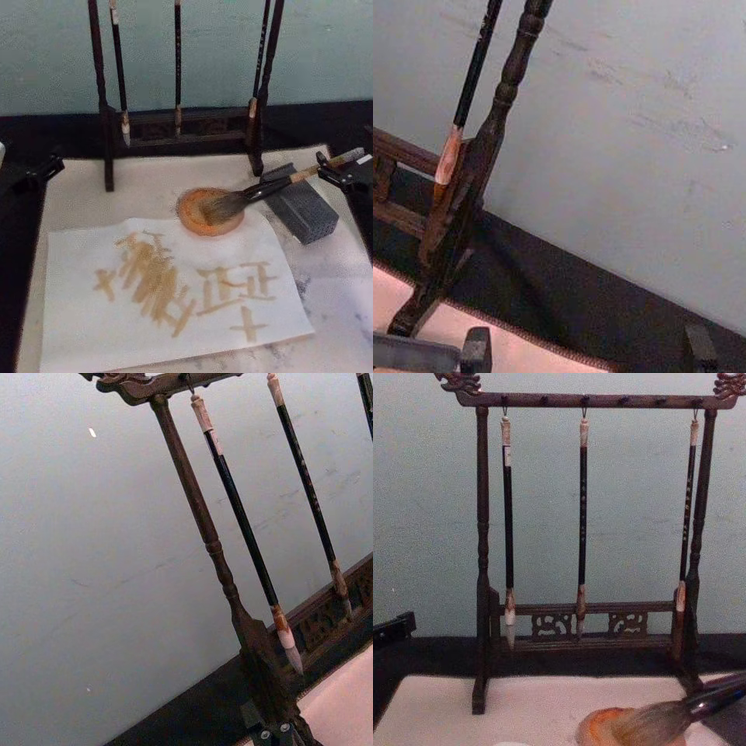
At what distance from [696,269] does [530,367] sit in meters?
0.201

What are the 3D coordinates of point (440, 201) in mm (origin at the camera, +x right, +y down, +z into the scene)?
(-72, 10, 289)

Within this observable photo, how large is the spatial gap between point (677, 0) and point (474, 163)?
0.210 metres

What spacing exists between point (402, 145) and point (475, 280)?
5.03 inches

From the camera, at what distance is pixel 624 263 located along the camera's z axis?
45.4 centimetres

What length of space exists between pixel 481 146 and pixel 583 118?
159 mm

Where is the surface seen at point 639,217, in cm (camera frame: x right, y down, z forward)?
(7.4, 2.9, 43.5)

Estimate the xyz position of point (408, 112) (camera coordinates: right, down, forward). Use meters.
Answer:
(-0.148, -0.073, 0.466)

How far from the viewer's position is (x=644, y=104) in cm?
40.0

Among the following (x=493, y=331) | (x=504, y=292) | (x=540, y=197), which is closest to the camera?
(x=493, y=331)

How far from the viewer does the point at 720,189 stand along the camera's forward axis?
405mm

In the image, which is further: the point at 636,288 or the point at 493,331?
the point at 636,288

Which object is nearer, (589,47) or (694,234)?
(589,47)

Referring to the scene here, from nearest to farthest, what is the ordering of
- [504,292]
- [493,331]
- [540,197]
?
[493,331] → [504,292] → [540,197]

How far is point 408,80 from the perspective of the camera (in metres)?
0.454

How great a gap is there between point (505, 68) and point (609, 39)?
0.156 m

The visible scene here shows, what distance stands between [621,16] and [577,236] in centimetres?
20.5

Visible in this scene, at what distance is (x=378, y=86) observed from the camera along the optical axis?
18.30 inches

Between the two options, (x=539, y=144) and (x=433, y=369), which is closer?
(x=433, y=369)

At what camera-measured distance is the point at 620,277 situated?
447 mm

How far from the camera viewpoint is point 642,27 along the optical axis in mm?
379

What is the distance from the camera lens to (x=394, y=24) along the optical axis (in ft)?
1.440

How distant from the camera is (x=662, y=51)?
1.250 feet
